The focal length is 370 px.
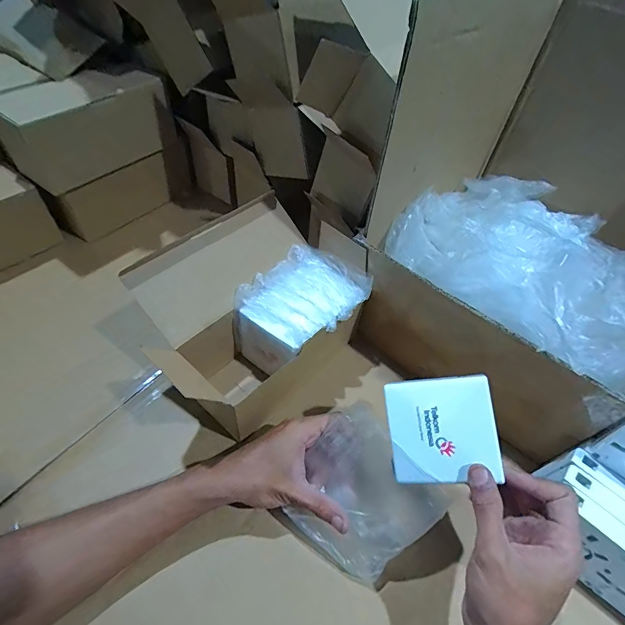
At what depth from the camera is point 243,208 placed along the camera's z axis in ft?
1.46

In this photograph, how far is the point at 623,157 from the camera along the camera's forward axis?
0.47 meters

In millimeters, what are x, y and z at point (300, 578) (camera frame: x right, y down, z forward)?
(-11, 241, 338)

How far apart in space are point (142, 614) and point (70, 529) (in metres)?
0.10

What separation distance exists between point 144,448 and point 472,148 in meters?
0.55

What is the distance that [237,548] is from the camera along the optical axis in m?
0.35

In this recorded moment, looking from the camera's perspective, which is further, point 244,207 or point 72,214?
point 72,214

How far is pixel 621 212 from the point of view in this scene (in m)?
0.49

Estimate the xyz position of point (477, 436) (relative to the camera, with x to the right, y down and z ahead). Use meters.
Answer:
(0.135, 0.101, 0.306)

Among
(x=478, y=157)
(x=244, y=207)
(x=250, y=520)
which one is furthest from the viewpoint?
(x=478, y=157)

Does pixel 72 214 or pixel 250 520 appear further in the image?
pixel 72 214

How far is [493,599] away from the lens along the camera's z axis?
0.828 feet

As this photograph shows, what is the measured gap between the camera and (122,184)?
57.6 centimetres

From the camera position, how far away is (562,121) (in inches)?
19.22

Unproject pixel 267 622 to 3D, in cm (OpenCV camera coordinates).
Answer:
(-3.9, 26.6, 32.0)

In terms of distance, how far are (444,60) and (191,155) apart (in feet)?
1.49

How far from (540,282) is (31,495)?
559 mm

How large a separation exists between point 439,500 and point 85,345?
1.474ft

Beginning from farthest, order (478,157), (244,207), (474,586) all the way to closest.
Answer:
(478,157) > (244,207) > (474,586)

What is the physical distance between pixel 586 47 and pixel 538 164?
13.7cm

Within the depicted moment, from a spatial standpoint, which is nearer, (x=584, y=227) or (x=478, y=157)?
(x=584, y=227)

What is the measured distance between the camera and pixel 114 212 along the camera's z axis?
0.60 meters

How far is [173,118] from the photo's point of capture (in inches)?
22.94
